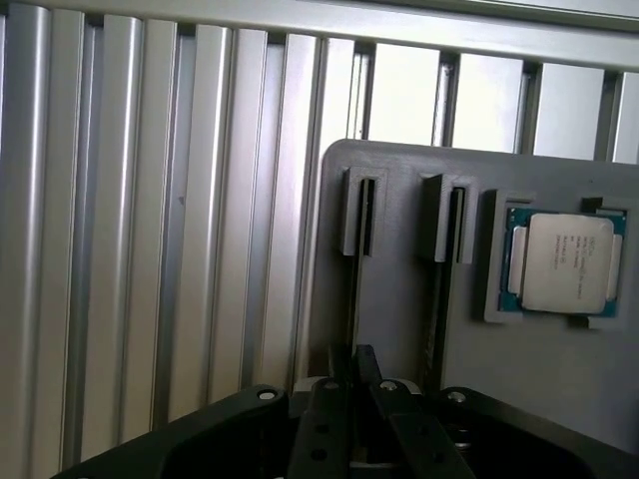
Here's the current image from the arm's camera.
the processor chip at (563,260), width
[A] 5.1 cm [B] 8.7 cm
[A]
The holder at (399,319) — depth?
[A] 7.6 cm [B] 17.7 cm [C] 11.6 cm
[B]
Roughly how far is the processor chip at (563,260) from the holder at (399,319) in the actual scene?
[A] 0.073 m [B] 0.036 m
[A]
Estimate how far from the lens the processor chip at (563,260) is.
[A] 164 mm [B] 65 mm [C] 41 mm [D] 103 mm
[A]
